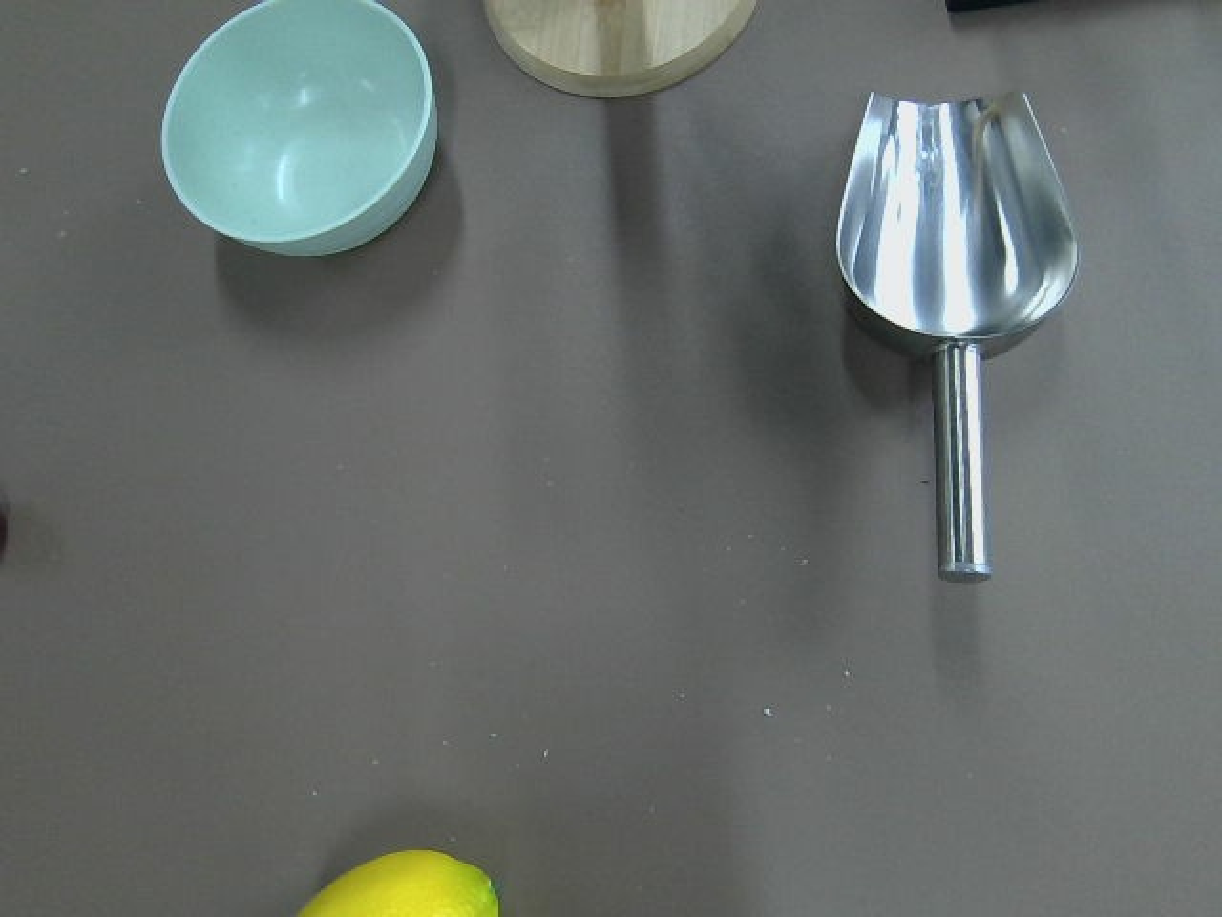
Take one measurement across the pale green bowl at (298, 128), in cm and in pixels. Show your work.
True span: about 13.6 cm
Edges: (163, 127), (436, 127)
Span in the image = 436 - 163 = 273 px
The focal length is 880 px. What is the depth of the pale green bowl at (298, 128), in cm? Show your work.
Distance from the camera = focal length * true span / span in the image = 880 * 13.6 / 273 = 43.8 cm
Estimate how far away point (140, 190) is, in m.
0.485
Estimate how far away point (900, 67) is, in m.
0.435
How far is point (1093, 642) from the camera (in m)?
0.361
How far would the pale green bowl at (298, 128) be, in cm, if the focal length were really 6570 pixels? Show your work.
Distance from the camera = focal length * true span / span in the image = 6570 * 13.6 / 273 = 327.3 cm
